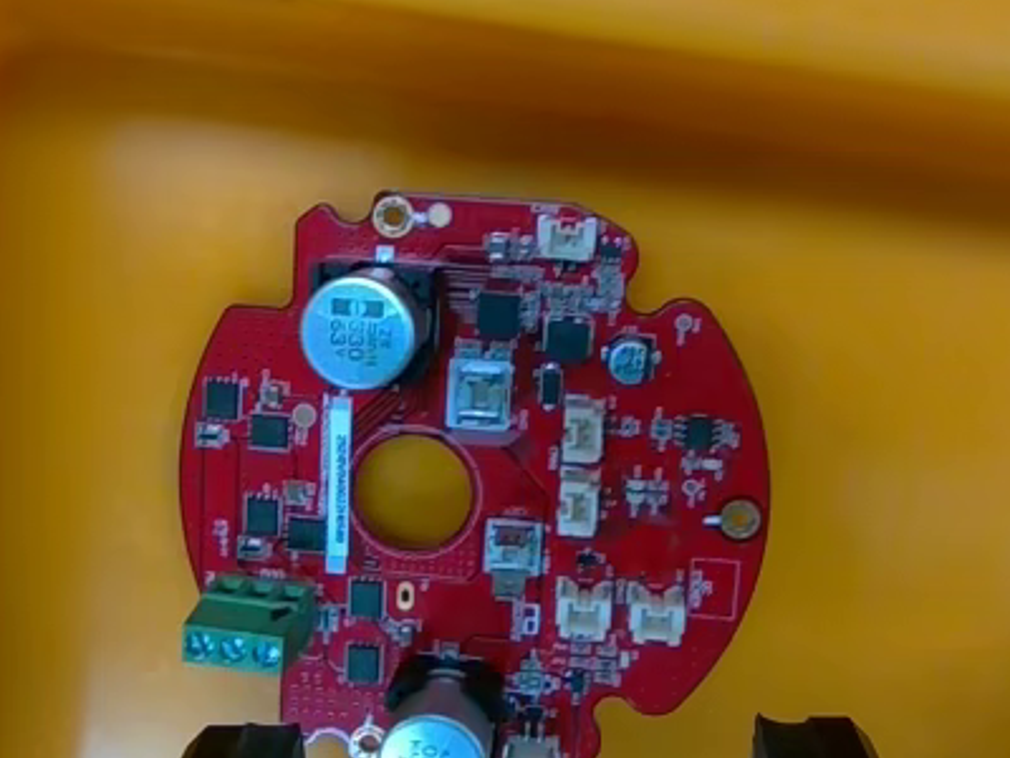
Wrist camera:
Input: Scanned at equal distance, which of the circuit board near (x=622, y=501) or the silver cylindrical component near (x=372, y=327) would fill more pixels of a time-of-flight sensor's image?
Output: the circuit board
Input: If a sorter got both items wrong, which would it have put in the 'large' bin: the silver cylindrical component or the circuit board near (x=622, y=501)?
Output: the silver cylindrical component
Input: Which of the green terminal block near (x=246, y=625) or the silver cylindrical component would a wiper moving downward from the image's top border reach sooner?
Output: the silver cylindrical component
